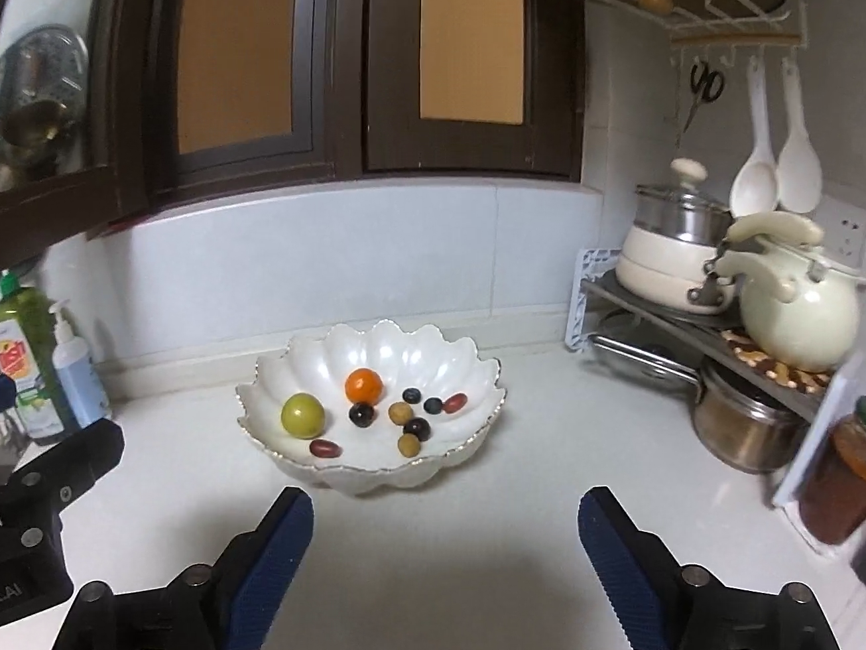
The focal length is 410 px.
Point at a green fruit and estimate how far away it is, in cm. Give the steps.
Position in the image: (301, 413)
Endpoints: (303, 392), (303, 438)
Span in pixels = 438 − 392 = 46 px
True span ≈ 4.8 cm
Depth = focal length × true span / span in pixels = 410 × 4.8 / 46 = 42.8 cm
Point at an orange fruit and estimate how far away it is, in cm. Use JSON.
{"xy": [364, 386], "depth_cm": 46.3}
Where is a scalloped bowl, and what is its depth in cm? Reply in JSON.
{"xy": [419, 359], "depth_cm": 52.3}
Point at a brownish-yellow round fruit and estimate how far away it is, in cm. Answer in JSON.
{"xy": [408, 443], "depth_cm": 40.3}
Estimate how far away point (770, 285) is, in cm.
27.8
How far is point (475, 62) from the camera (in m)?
0.492
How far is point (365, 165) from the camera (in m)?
0.523
